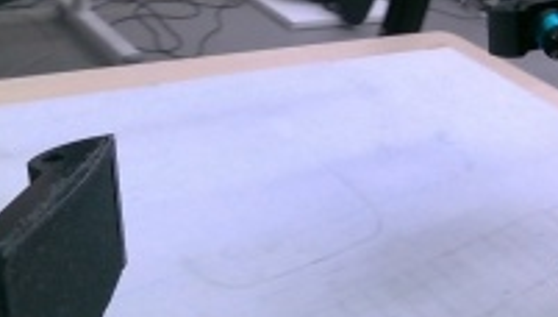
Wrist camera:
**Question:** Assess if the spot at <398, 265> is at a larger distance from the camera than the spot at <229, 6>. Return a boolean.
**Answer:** false

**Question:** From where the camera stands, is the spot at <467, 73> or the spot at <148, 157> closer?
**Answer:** spot at <148, 157>

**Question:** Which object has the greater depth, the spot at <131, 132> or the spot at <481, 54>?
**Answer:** spot at <481, 54>

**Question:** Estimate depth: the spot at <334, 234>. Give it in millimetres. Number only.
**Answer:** 396

